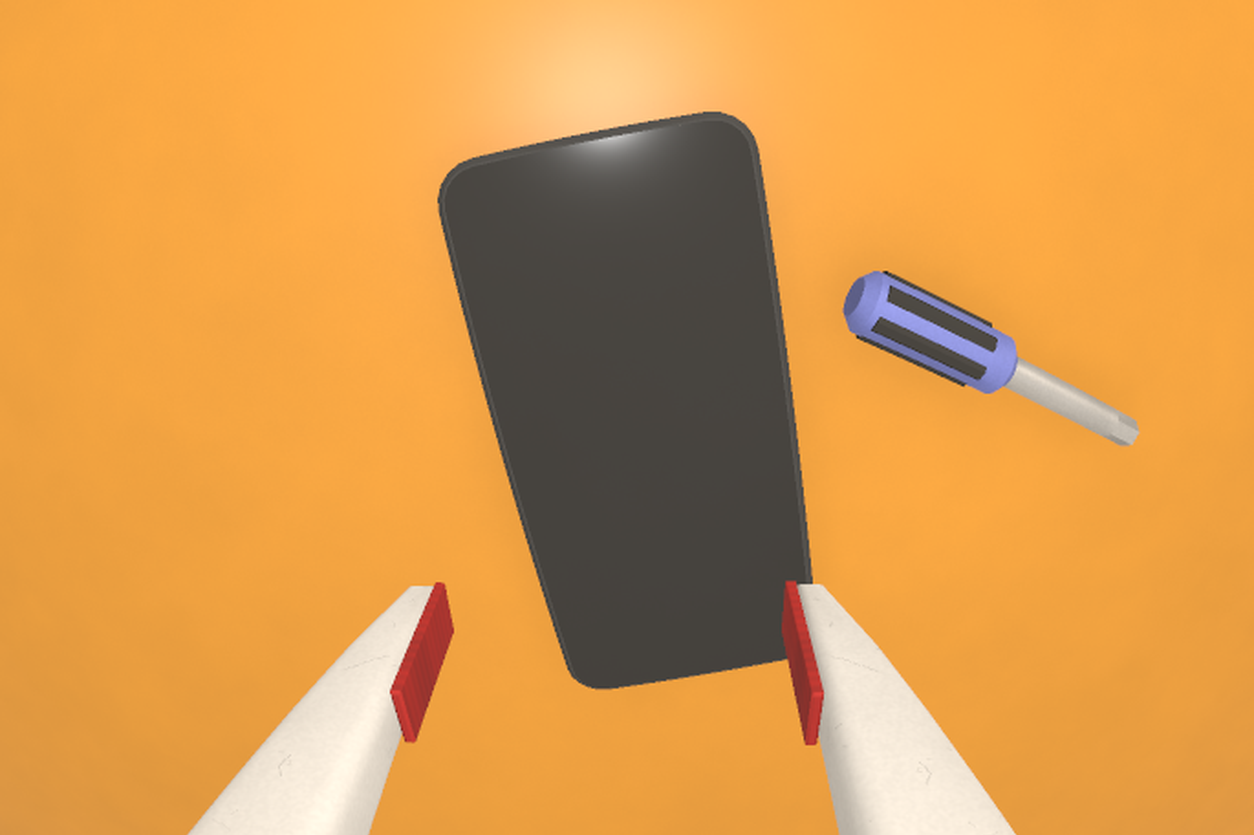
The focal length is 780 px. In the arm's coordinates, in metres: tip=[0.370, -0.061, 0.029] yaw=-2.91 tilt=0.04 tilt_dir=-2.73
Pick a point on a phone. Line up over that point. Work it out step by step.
Phone: pixel (637, 389)
Spot straight below the gripper: (618, 457)
Gap right in the image ≈ 0.005 m
Gap up in the image ≈ 0.018 m
Image right, in the arm's axes = (cos(yaw), sin(yaw)) = (cos(-2.91), sin(-2.91)) = (-0.973, -0.230)
Image up, in the arm's axes = (-sin(yaw), cos(yaw)) = (0.230, -0.973)
Move = gap right × image right + gap up × image up = 0.005 × (-0.973, -0.230) + 0.018 × (0.230, -0.973) = (-0.001, -0.019) m
New position = tip + move = (0.370, -0.061) + (-0.001, -0.019) = (0.369, -0.080) m
Distance to move = √((-0.001)² + (-0.019)²) = 0.019 m
Lined up to begin with (within 0.02 m)? 0.019 < 0.02, so yes
